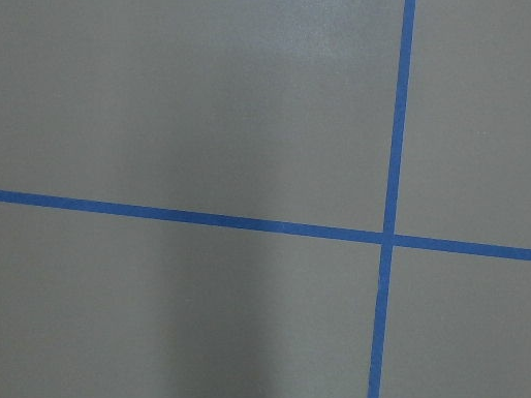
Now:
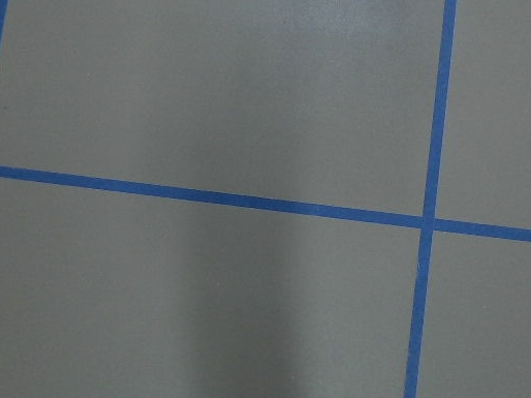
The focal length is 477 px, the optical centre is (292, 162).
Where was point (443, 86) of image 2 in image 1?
[401, 108]
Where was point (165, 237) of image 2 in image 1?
[135, 255]
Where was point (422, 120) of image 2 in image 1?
[381, 141]
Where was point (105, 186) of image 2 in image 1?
[76, 206]
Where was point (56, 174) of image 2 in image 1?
[26, 194]
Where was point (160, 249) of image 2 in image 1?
[130, 267]
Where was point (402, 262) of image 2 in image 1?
[364, 276]
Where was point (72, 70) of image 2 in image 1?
[44, 93]
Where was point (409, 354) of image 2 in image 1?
[371, 365]
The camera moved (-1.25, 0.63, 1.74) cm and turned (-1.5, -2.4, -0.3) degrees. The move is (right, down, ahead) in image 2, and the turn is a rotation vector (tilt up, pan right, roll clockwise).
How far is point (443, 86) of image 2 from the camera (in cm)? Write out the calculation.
Same point in image 1: (401, 108)
Lens distortion: small
Corrected for the turn = (401, 108) rotated by (1.5, 2.4, 0.3) degrees = (423, 95)
Shift in x = 423 − 443 = -20 px
Pixels from centre = 423 − 292 = 131 px
Depth = (focal length × move right − pixels from centre × move ahead) / shift = (477 × (-1.25) − 131 × 1.74) / (-20) = (-596.25 − 227.94) / (-20) = -824.19 / (-20) = 41.2 cm
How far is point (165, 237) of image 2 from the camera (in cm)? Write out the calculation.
Same point in image 1: (135, 255)
Lens distortion: small
Corrected for the turn = (135, 255) rotated by (1.5, 2.4, 0.3) degrees = (157, 240)
Shift in x = 157 − 165 = -8 px, too small to triangulate
Estimated depth ≈ 41.1 cm
